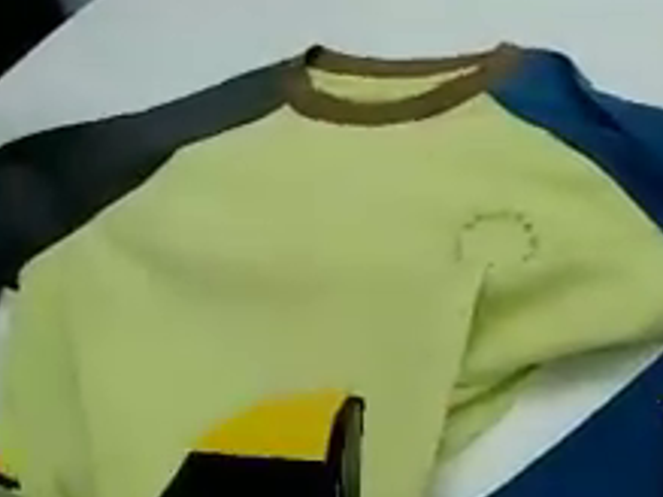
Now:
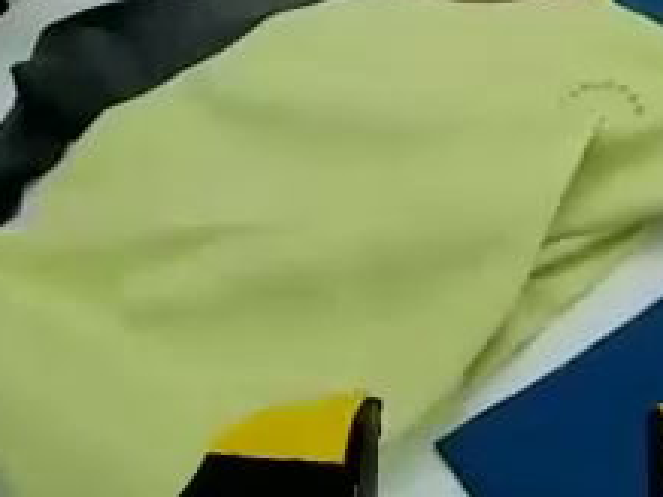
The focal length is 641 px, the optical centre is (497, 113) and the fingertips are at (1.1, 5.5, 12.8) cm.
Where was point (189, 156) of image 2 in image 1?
[108, 308]
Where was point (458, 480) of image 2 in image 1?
out of view
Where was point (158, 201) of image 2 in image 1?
[83, 358]
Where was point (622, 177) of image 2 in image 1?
[515, 324]
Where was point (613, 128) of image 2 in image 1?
[500, 278]
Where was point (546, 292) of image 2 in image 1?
[452, 440]
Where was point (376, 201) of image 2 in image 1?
[280, 356]
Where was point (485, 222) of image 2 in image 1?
[393, 372]
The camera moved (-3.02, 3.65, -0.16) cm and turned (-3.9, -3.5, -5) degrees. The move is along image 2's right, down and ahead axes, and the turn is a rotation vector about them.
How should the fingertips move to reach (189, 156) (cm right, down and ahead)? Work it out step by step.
In image 1: (108, 308)
Lens distortion: too large to triangulate
Estimated depth ≈ 26.0 cm
Right of the camera ≈ -13.6 cm
Down from the camera ≈ 1.9 cm
From the fingertips = (right, down, depth) − fingertips = (-13.6, 1.9, 26.0) − (1.1, 5.5, 12.8) = (-14.7, -3.6, 13.2) cm
Is that point where the fingertips would close? no
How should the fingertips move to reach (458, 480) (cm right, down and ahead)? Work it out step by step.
In image 1: out of view, so can't triangulate
Estimated depth ≈ 15.0 cm
Right of the camera ≈ -1.0 cm
Down from the camera ≈ 9.7 cm
From the fingertips = (right, down, depth) − fingertips = (-1.0, 9.7, 15.0) − (1.1, 5.5, 12.8) = (-2.1, 4.2, 2.2) cm
Is that point where the fingertips would close? no
